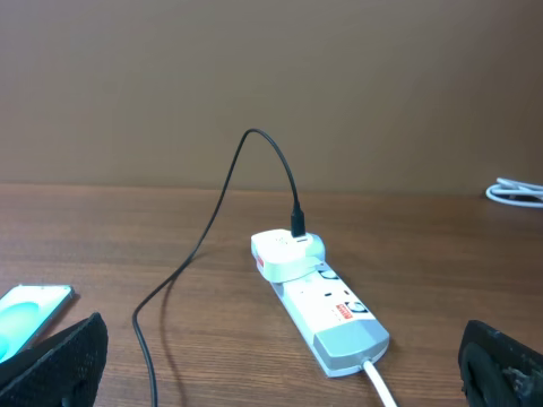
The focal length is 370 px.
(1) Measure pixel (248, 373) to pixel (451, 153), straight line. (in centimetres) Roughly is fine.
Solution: 48 centimetres
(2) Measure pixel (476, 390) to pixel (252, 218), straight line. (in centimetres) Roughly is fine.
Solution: 47 centimetres
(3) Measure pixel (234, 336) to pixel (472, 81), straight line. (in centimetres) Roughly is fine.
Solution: 50 centimetres
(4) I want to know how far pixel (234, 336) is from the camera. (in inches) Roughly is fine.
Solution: 13 inches
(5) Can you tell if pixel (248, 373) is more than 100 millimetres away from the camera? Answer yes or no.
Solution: yes
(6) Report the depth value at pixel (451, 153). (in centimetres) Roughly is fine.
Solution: 59 centimetres
